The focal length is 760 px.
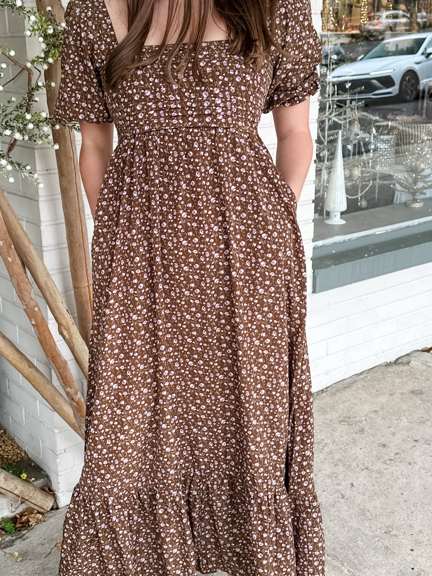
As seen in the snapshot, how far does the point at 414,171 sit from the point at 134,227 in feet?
8.06

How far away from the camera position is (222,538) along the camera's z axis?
70.4 inches

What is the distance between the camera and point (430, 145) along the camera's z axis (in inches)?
147

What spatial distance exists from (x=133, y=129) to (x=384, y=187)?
7.37 feet

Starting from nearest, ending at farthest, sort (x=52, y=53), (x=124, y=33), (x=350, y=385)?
(x=124, y=33) < (x=52, y=53) < (x=350, y=385)

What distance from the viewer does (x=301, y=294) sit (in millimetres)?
1704

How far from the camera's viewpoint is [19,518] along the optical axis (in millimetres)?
2414

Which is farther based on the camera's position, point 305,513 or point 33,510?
point 33,510

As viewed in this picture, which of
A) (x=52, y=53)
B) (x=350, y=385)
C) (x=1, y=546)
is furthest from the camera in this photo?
(x=350, y=385)

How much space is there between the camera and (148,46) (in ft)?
4.96

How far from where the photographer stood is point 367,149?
3.49 meters

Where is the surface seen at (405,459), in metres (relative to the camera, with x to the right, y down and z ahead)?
(0.68, 0.62, 2.79)

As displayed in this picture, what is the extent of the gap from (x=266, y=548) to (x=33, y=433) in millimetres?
1132

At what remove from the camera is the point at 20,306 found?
2.46 meters

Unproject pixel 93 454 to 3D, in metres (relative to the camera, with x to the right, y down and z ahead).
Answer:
(-0.27, 0.36, 1.66)

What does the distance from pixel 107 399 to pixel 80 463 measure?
0.93 metres

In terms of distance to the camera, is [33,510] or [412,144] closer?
[33,510]

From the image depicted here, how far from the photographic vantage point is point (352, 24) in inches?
129

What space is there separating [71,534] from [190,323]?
22.3 inches

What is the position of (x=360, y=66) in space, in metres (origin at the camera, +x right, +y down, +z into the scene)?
(0.64, -0.98, 3.38)

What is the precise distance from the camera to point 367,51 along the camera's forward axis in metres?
3.39

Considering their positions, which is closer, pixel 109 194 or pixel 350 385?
pixel 109 194

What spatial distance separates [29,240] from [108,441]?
69cm
